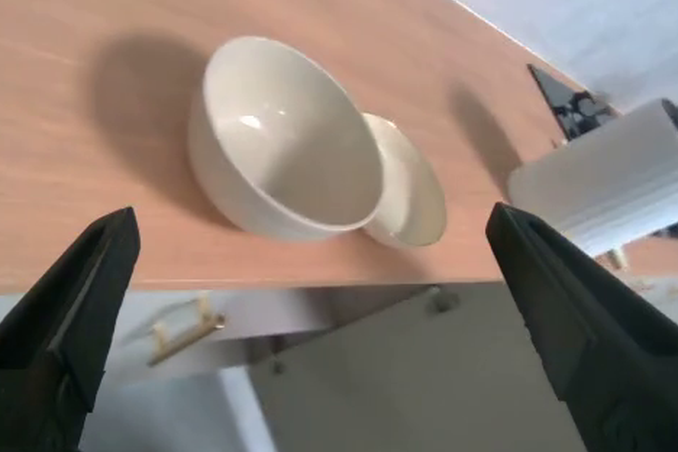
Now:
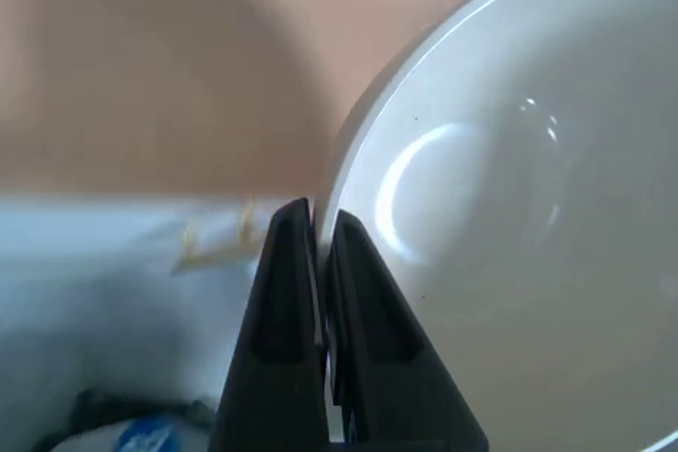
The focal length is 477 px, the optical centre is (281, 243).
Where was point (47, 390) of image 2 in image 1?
out of view
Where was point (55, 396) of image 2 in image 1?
out of view
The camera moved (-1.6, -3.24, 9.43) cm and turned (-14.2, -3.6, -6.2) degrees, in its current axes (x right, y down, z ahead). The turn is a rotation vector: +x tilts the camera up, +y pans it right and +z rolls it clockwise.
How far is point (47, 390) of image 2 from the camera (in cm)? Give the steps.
Same point in image 1: out of view, so can't triangulate
Depth by eye ~ 78.2 cm
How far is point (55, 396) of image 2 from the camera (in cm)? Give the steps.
Same point in image 1: out of view, so can't triangulate
Depth by eye ~ 78.9 cm
